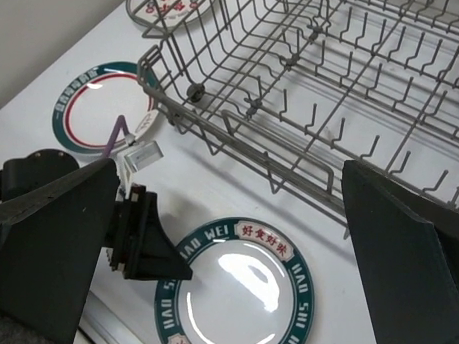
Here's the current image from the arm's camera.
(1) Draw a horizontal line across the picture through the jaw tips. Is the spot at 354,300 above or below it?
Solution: The spot at 354,300 appears below the jaw tips in the picture.
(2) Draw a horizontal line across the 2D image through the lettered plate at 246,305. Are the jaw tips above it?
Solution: Yes.
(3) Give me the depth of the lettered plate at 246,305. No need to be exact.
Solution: 49 cm, roughly.
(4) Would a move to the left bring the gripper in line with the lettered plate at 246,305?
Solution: no
